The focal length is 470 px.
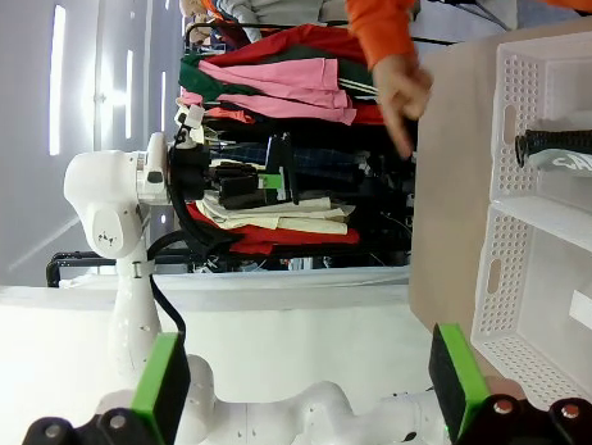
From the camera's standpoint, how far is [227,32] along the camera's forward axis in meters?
2.85

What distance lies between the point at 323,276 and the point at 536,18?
1.65 m

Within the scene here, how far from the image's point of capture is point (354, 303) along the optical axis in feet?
6.92

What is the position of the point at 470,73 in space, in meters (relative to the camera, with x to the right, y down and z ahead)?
(0.305, -0.258, 0.744)

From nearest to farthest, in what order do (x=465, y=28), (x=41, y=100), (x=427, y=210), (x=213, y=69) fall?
(x=427, y=210) < (x=213, y=69) < (x=465, y=28) < (x=41, y=100)

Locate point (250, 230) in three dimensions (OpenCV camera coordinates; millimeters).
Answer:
(-206, 35, 2104)

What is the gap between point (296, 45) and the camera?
1833 mm

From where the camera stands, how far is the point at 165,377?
11.0cm

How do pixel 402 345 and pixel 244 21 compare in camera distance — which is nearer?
pixel 402 345

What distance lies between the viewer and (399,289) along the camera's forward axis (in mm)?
2303

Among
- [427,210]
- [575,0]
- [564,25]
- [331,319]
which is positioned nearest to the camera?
[575,0]

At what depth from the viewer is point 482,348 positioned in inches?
24.08

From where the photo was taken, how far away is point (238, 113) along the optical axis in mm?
1871

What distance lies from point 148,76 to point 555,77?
5.68 m

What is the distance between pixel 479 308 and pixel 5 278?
253.3 centimetres

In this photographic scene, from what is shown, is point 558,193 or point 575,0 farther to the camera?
point 558,193

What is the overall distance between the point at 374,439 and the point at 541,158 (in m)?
0.72

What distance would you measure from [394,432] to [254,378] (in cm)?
119.6

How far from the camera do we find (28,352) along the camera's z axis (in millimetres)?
1851

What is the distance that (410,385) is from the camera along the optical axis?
2.16 metres

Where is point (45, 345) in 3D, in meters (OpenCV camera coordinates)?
(-1.136, 0.564, 1.855)

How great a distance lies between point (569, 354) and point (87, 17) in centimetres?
437.3

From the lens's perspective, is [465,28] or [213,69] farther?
[465,28]
